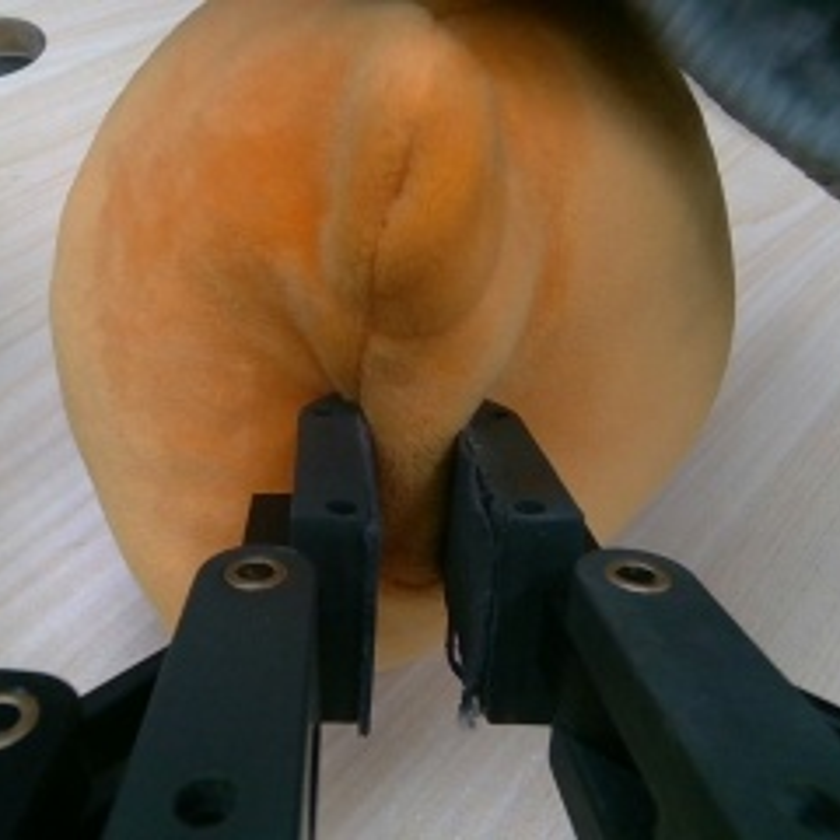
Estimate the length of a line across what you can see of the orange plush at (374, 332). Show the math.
True size ≈ 9.8 cm
Edges: (54, 332), (729, 332)
Apparent size = 729 - 54 = 675 px
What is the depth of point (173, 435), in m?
0.10
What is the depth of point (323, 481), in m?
0.08
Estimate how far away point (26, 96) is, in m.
0.29
